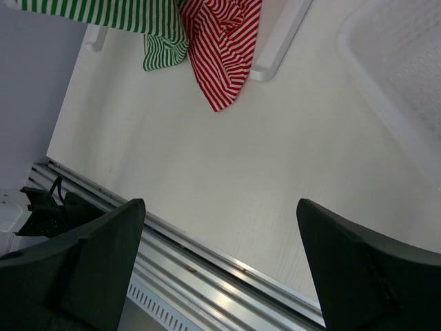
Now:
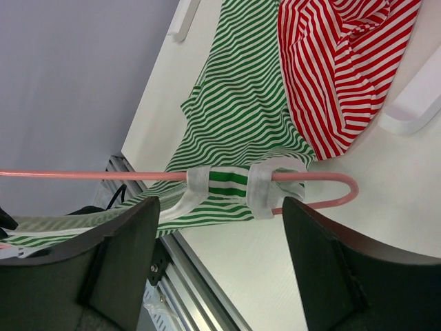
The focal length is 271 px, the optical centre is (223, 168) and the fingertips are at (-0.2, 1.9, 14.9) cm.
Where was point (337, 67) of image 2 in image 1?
[221, 51]
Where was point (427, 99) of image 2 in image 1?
[271, 59]
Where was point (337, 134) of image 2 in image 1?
[227, 89]
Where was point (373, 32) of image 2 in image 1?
[237, 28]
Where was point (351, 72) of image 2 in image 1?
[230, 52]
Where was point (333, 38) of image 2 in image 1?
[216, 34]
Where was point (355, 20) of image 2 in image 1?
[226, 21]
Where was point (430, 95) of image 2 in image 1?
[271, 57]
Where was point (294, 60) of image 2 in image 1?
[194, 50]
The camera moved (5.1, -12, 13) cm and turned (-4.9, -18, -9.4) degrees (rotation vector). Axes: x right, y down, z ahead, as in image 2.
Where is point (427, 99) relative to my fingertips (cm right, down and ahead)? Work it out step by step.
Same point in image 1: (271, 59)
Lens distortion: small
With the camera's turn undone = (271, 59) rotated by (4.9, 18, 9.4) degrees = (395, 33)
Shift in y = 33 - 99 = -66 px
Pixels from centre = 33 - 168 = -135 px
Depth = (focal length * move down - pixels from centre * move ahead) / shift = (271 * (-12) - (-135) * 13) / (-66) = (-3252 - (-1755)) / (-66) = -1497 / (-66) = 22.7 cm
Right of the camera ~ 17.4 cm
Down from the camera ~ -5.8 cm
From the fingertips = (right, down, depth) - fingertips = (17.4, -5.8, 22.7) - (-0.2, 1.9, 14.9) = (17.6, -7.7, 7.8) cm
Between the fingers? no
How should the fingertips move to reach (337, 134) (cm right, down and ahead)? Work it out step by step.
Same point in image 1: (227, 89)
Lens distortion: small
With the camera's turn undone = (227, 89) rotated by (4.9, 18, 9.4) degrees = (333, 66)
Shift in y = 66 - 134 = -68 px
Pixels from centre = 66 - 168 = -102 px
Depth = (focal length * move down - pixels from centre * move ahead) / shift = (271 * (-12) - (-102) * 13) / (-68) = (-3252 - (-1326)) / (-68) = -1926 / (-68) = 28.3 cm
Right of the camera = (x - centre x) * depth / focal length = (337 - 223) * 28.3 / 271 = 11.9 cm
Down from the camera = (y - centre y) * depth / focal length = (134 - 168) * 28.3 / 271 = -3.6 cm
From the fingertips = (right, down, depth) - fingertips = (11.9, -3.6, 28.3) - (-0.2, 1.9, 14.9) = (12.1, -5.5, 13.4) cm
Between the fingers? no
